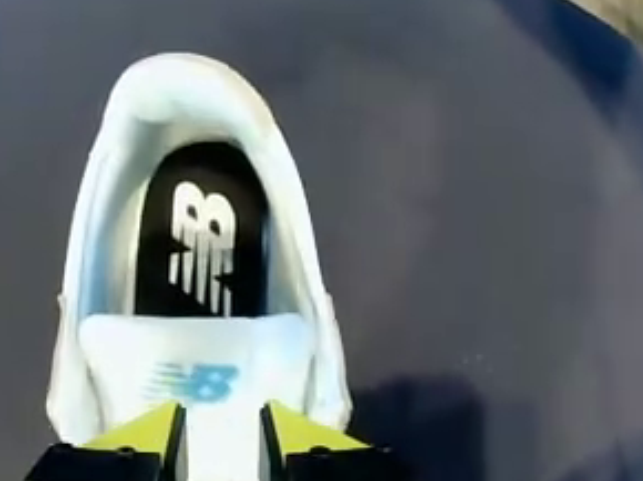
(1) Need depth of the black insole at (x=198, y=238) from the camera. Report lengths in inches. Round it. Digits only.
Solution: 7
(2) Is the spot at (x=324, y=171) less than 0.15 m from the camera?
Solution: no
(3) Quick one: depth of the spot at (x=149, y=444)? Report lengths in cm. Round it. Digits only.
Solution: 9
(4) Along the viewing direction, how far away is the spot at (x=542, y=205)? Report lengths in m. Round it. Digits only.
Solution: 0.28
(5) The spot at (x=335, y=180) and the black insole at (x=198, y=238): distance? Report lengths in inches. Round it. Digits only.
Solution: 4
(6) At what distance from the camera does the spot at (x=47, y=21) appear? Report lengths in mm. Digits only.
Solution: 247
